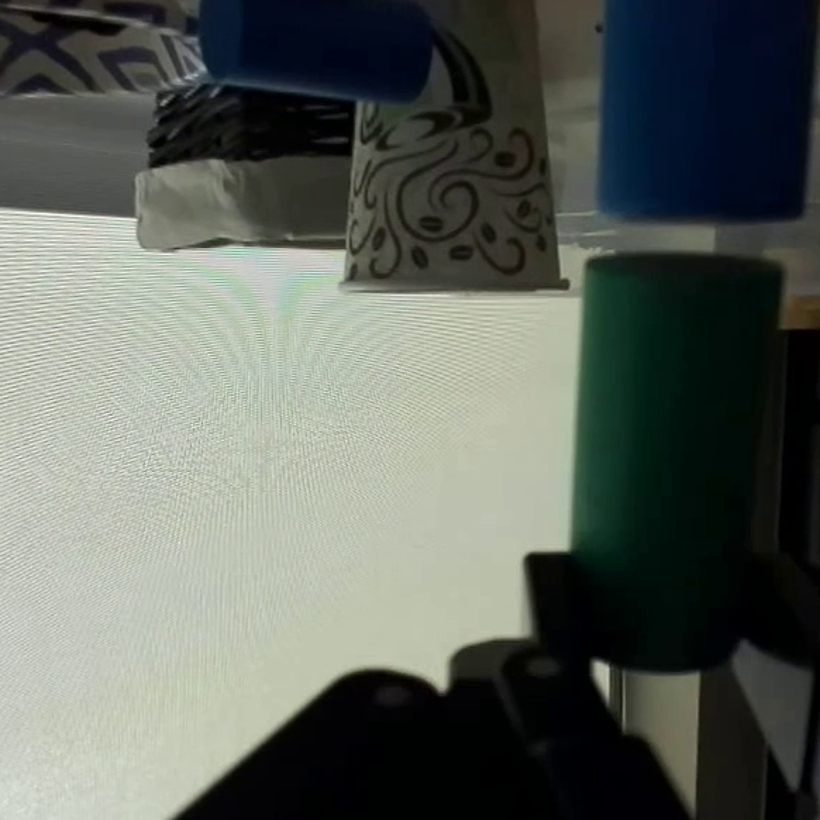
How about the green block near <676, 451>, does it exceed 50 mm across? Reply YES or NO. -> NO.
I'm wondering how far the green block near <676, 451> is from the upright blue block near <710, 114>. -> 44 mm.
what length is the green block near <676, 451> -> 60 mm.
